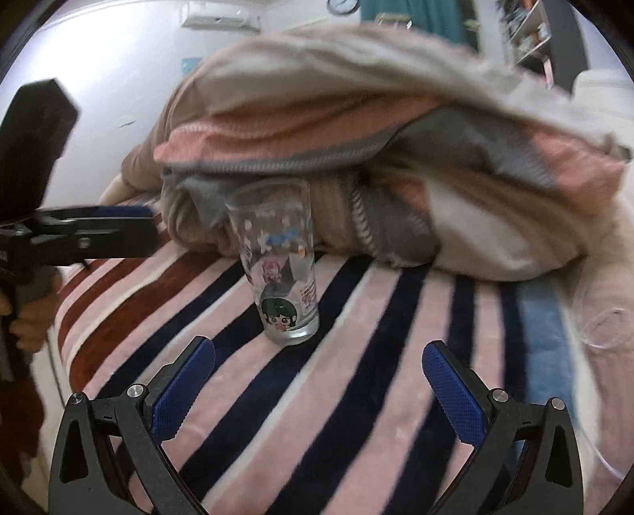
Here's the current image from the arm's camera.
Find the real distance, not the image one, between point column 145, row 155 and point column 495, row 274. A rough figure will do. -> I get 92 centimetres.
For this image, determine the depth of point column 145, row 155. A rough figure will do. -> I'd estimate 60 centimetres.
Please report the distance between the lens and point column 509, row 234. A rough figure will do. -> Somewhere near 21 centimetres.
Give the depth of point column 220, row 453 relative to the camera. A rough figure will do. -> I'd estimate 13 centimetres.
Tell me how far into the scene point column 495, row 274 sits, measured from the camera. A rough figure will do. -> About 23 centimetres from the camera.
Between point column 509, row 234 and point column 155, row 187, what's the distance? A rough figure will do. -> About 98 centimetres apart.
